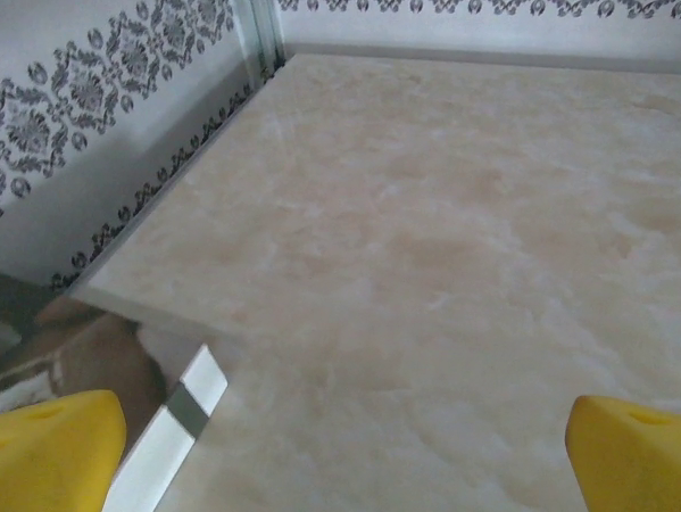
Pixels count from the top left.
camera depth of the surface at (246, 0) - 19.5 inches
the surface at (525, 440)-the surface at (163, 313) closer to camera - The surface at (525, 440)
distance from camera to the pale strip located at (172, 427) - 7.8 inches
